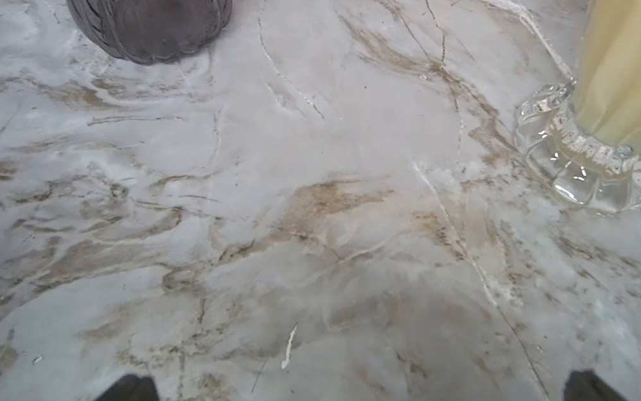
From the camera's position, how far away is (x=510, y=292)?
21.9 centimetres

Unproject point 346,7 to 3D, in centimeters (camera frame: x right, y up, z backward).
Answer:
(2.1, 14.0, -31.9)

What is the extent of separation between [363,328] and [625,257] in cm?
14.9

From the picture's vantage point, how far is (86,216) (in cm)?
24.5

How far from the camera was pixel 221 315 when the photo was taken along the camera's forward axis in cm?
21.9

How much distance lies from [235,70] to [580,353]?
0.253m

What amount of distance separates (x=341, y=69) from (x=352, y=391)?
186 millimetres

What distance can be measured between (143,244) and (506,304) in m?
0.189

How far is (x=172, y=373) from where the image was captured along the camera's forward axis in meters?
0.208

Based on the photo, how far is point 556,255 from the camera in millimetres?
227

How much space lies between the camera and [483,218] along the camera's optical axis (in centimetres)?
23.7

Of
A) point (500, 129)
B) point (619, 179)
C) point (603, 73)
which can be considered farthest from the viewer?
point (500, 129)

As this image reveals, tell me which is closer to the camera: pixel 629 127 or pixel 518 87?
pixel 629 127

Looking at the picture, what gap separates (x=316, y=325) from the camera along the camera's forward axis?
215 mm

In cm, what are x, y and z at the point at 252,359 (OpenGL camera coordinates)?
(-3.0, -6.7, -21.0)

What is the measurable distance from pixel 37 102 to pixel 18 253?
9.7 centimetres

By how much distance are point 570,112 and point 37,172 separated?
1.005 ft

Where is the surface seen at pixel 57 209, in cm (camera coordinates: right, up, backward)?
(-14.0, -0.3, -24.7)

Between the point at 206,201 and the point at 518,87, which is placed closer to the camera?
the point at 206,201

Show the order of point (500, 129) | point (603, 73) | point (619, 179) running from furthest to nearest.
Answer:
point (500, 129)
point (619, 179)
point (603, 73)

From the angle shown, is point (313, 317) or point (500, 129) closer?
point (313, 317)

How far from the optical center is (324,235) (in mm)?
236

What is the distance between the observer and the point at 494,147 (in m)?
0.259
